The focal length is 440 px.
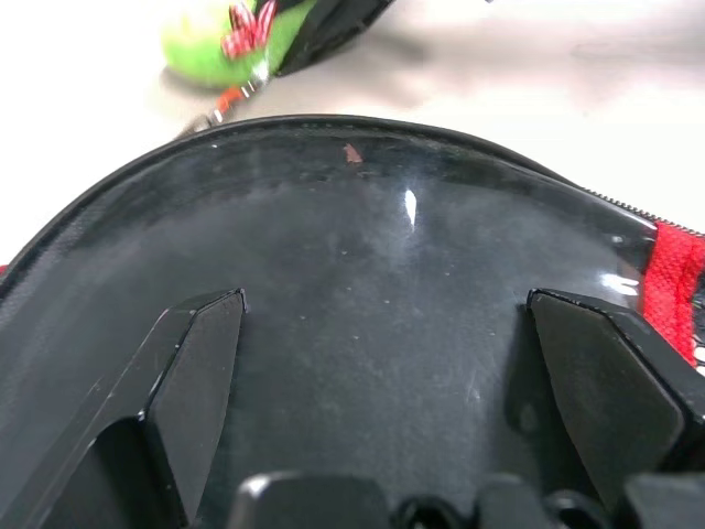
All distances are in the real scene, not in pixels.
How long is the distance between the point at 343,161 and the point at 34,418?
0.324 feet

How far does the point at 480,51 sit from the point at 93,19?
0.183 m

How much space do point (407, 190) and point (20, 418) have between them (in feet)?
0.356

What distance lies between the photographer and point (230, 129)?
0.422ft

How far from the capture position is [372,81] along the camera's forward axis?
0.566 ft

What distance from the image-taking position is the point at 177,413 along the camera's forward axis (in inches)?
2.60

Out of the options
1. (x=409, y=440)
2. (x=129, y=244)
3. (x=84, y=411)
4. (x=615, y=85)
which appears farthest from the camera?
(x=615, y=85)

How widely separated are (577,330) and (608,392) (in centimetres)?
1.5

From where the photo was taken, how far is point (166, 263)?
0.117m

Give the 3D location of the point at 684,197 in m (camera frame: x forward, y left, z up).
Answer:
(0.134, -0.104, 0.023)

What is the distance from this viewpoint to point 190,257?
0.118m

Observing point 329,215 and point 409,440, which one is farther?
point 329,215

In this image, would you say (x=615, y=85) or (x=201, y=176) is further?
(x=615, y=85)

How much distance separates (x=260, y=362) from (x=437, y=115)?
0.365ft

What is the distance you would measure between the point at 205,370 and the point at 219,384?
0.010m

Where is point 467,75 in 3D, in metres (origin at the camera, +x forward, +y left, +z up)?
(0.172, -0.046, 0.077)

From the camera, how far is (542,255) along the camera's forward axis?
0.111 metres

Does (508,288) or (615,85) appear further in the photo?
(615,85)

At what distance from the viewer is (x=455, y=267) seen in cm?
11.2

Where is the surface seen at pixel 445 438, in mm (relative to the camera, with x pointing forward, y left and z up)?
(92, -20, -36)

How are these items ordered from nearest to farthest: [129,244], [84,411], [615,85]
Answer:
[84,411] → [129,244] → [615,85]

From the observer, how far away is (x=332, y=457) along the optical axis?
0.298 feet

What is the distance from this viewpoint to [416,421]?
9.4 cm
